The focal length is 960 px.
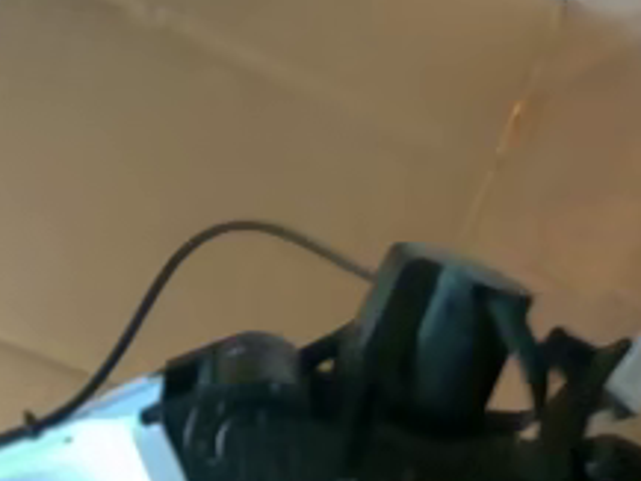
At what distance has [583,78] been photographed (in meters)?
0.956

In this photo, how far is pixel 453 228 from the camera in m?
1.103

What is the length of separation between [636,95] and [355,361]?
497mm

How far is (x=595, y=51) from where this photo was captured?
37.60 inches

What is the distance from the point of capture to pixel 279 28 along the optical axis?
41.75 inches

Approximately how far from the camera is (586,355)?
50.1 centimetres

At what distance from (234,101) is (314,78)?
0.092m

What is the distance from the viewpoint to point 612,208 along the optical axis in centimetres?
77.8

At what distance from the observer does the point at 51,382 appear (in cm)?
104.9

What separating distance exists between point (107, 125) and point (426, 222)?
1.211 feet

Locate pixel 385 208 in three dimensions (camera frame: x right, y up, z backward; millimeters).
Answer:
(76, 37, -1090)

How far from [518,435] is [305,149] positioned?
64.7cm

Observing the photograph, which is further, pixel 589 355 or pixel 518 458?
pixel 589 355

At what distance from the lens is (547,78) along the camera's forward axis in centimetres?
107.0

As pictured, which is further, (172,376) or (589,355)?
(589,355)

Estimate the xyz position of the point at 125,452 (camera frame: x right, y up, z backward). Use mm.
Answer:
(-82, -91, -413)

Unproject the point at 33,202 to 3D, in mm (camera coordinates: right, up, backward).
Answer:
(-303, 41, -1038)

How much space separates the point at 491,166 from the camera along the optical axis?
1.104 metres

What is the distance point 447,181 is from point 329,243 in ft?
0.507

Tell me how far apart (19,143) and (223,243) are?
9.42 inches
